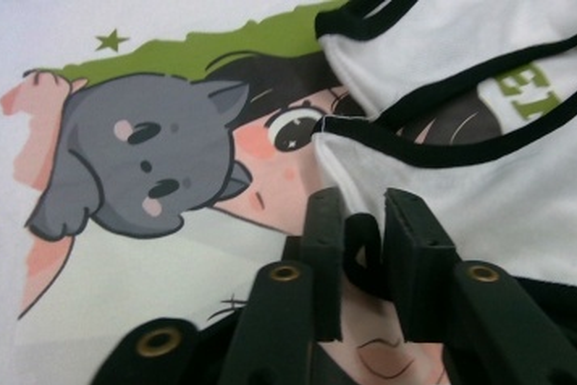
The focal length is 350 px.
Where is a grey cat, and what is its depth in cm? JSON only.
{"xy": [133, 162], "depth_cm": 12.3}
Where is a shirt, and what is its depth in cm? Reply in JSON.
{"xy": [359, 249], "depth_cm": 9.3}
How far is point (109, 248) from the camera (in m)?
0.109
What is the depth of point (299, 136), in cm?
13.0
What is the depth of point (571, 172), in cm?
10.4
